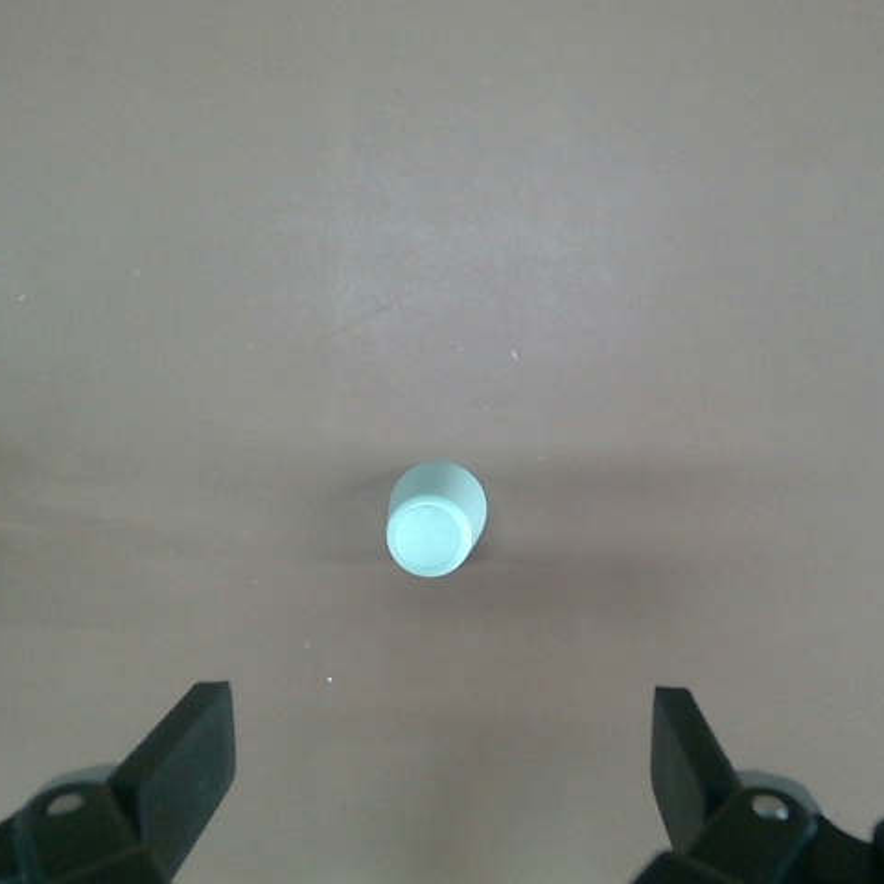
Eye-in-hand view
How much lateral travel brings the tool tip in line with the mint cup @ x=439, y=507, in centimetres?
left: 2.5 centimetres
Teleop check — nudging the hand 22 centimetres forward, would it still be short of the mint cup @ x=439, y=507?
yes
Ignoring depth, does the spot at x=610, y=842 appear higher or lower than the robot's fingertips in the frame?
lower
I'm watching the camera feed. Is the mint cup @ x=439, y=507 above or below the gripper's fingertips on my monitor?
above
